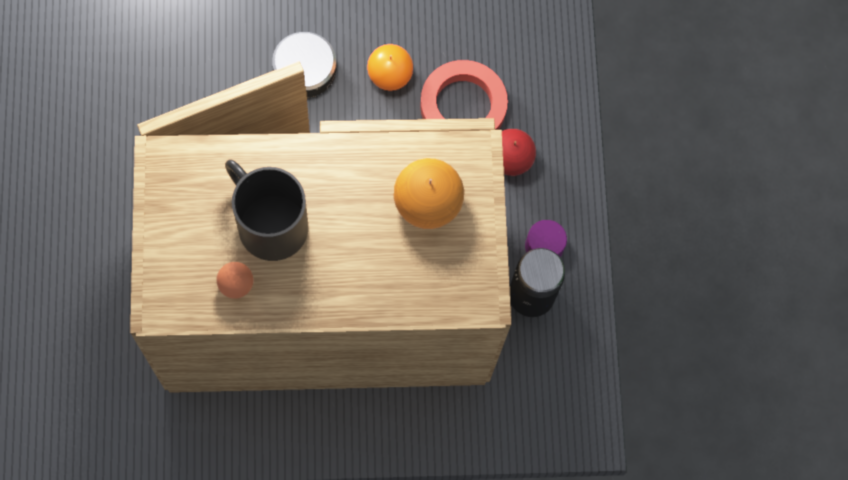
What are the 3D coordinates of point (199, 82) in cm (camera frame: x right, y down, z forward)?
(-30.3, -21.2, 209.7)

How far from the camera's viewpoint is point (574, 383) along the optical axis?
1.994 m

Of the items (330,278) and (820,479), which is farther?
(820,479)

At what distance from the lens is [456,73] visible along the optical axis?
2088 millimetres

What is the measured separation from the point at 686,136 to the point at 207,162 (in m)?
1.509

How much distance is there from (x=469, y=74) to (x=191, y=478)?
645 millimetres

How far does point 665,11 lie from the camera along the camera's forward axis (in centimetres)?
311.9

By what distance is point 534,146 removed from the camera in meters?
2.043

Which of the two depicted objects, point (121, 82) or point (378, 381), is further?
point (121, 82)

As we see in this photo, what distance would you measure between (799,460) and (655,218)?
526 millimetres

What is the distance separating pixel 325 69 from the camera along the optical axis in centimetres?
207.1

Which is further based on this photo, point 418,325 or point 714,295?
point 714,295

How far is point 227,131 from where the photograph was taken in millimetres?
1846

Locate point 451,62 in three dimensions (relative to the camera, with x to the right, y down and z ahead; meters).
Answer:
(0.037, -0.239, 2.093)

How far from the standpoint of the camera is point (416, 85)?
2107 mm

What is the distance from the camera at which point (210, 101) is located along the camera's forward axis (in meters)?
1.762

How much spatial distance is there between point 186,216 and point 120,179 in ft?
1.188
